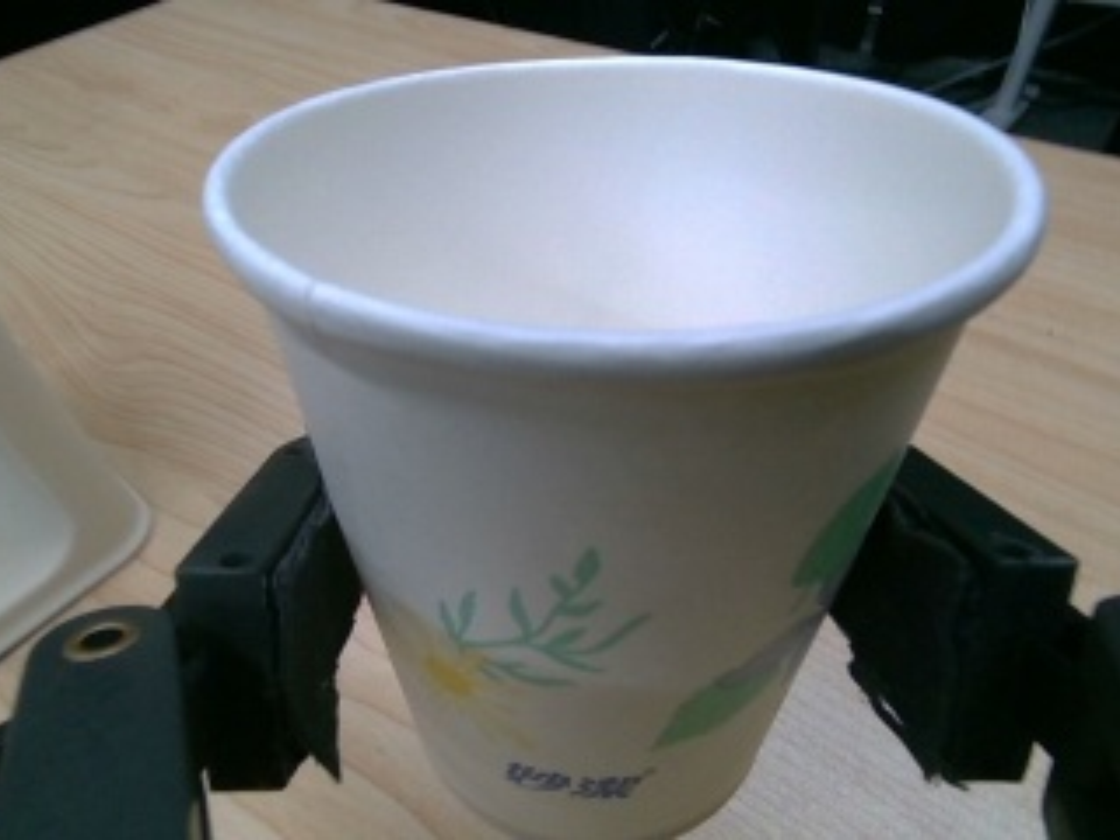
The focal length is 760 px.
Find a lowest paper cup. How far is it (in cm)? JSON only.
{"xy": [621, 271], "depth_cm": 9.7}
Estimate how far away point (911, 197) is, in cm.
7.2
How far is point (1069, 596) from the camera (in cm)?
6.7
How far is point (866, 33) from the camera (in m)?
1.84
